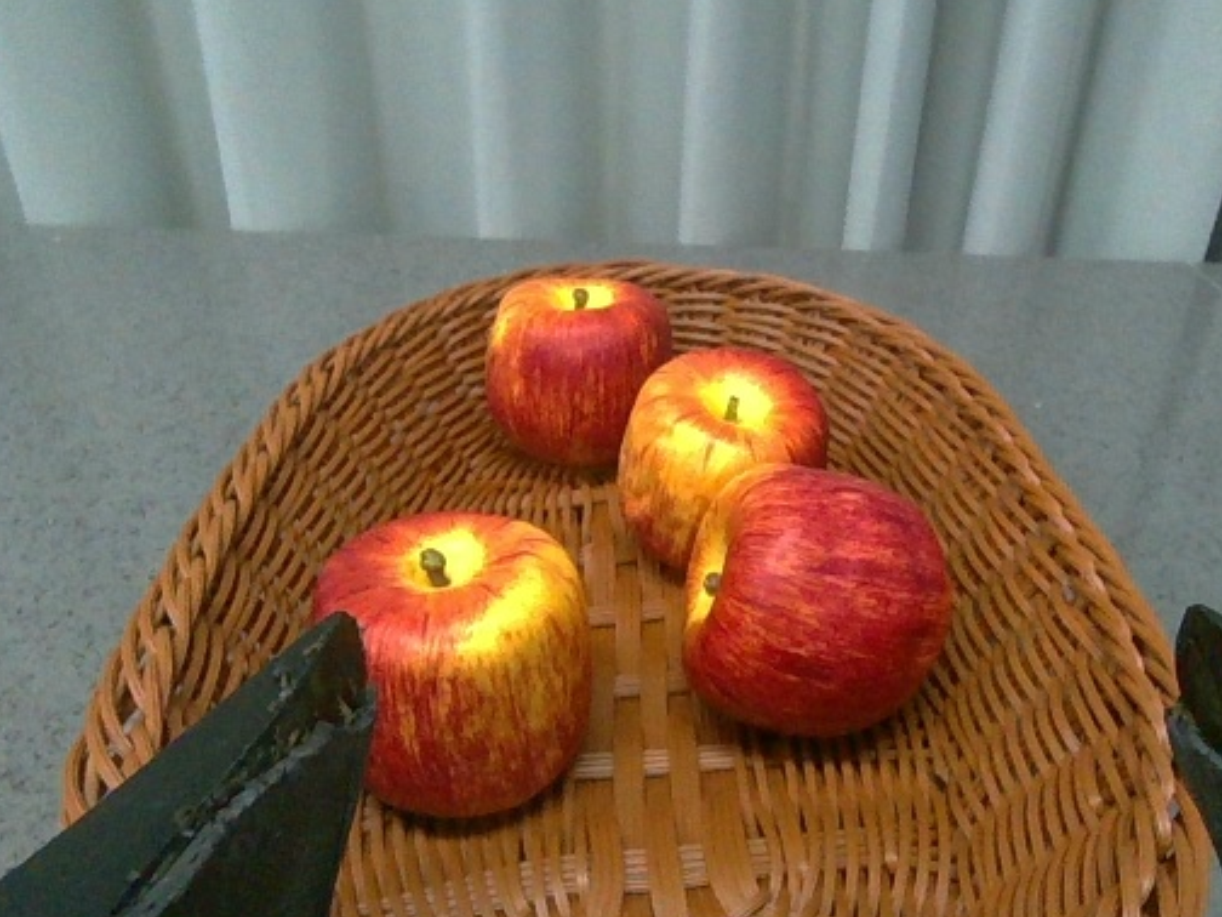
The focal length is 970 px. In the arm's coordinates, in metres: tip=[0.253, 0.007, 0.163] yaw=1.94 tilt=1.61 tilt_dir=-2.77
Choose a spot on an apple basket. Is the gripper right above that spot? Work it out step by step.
Apple basket: at (1002, 835)
Going straight down, the gripper lands: below the picture
Gap right in the picture ≈ 0.073 m
Gap up in the picture ≈ 0.072 m
Picture right, in the arm's axes = (cos(yaw), sin(yaw)) = (cos(1.94), sin(1.94)) = (-0.361, 0.933)
Picture up, in the arm's axes = (-sin(yaw), cos(yaw)) = (-0.933, -0.361)
Move = gap right × picture right + gap up × picture up = 0.073 × (-0.361, 0.933) + 0.072 × (-0.933, -0.361) = (-0.094, 0.042) m
Goal = tip + move = (0.253, 0.007) + (-0.094, 0.042) = (0.159, 0.049) m
Distance to move = √((-0.094)² + 0.042²) = 0.103 m
Lined up (within 0.02 m)? 0.103 ≥ 0.02, so no
